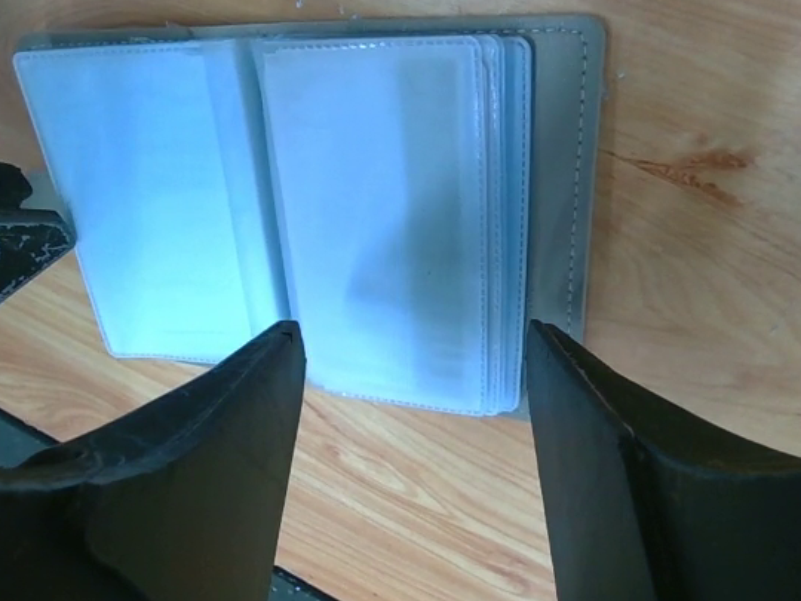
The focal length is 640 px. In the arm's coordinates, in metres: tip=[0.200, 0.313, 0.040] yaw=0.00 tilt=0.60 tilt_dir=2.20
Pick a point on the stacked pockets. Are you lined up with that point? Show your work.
Stacked pockets: pixel (384, 209)
Spot straight below the gripper: (412, 315)
Offset right in the image ≈ -0.006 m
Offset up in the image ≈ 0.028 m
Image right, in the arm's axes = (cos(yaw), sin(yaw)) = (cos(0.00), sin(0.00)) = (1.000, 0.000)
Image up, in the arm's axes = (-sin(yaw), cos(yaw)) = (0.000, 1.000)
Move = offset right · image right + offset up · image up = -0.006 · (1.000, 0.000) + 0.028 · (0.000, 1.000) = (-0.006, 0.028) m
Goal = tip + move = (0.200, 0.313) + (-0.006, 0.028) = (0.194, 0.341) m
Length of the move = √((-0.006)² + 0.028²) = 0.029 m
Lined up (within 0.02 m)? 0.029 ≥ 0.02, so no
